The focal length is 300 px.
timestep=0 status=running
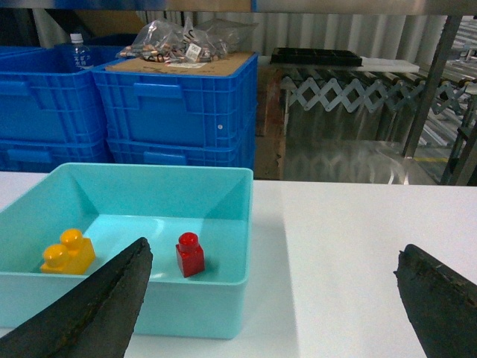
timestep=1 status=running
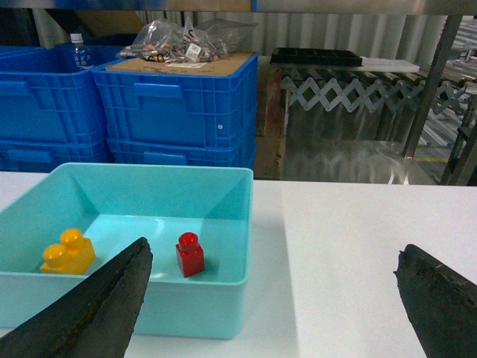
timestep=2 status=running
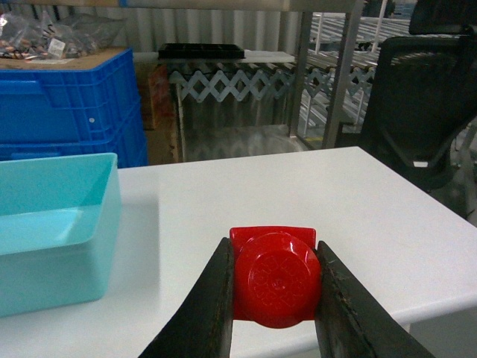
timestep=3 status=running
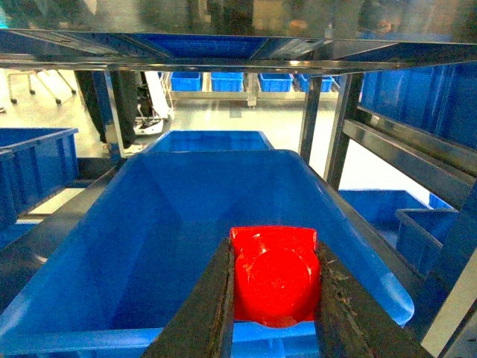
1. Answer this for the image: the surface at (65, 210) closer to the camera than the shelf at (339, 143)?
yes
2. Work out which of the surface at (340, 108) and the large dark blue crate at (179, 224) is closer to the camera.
large dark blue crate at (179, 224)
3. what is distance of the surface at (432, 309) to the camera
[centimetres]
37.8
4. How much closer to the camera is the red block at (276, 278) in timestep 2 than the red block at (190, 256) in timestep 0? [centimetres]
30.7
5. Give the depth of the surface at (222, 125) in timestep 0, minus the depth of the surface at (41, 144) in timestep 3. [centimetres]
-19.3
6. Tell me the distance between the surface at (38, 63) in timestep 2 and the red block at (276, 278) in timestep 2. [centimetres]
88.8
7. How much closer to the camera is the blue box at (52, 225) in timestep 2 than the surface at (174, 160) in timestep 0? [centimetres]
18.7
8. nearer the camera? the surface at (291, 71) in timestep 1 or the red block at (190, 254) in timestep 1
red block at (190, 254) in timestep 1
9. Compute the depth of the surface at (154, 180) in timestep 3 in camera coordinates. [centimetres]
62.1
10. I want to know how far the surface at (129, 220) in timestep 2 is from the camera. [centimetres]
52.4
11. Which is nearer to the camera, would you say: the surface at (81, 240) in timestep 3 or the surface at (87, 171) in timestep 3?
surface at (81, 240) in timestep 3
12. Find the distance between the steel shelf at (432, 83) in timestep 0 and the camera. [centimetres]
116.1
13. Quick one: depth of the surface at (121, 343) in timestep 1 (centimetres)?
8.4
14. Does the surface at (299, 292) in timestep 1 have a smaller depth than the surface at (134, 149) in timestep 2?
yes
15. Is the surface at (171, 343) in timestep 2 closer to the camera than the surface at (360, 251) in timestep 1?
yes
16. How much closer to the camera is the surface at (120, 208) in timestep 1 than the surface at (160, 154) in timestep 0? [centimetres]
17.4
